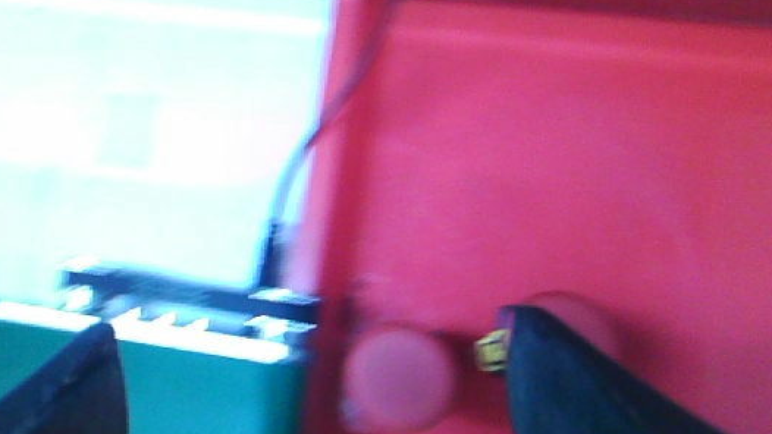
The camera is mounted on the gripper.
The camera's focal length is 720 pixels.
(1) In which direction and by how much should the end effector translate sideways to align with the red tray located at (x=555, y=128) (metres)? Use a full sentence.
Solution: Relative to the jaws, the side-to-side position of the red tray is 0.111 meters right.
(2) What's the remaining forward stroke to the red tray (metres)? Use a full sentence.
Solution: Looking down the gripper's axis, the fingertips are behind the red tray by 0.228 meters.
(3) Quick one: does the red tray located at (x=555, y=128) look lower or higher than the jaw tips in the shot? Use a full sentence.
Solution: The red tray located at (x=555, y=128) is higher in the shot.
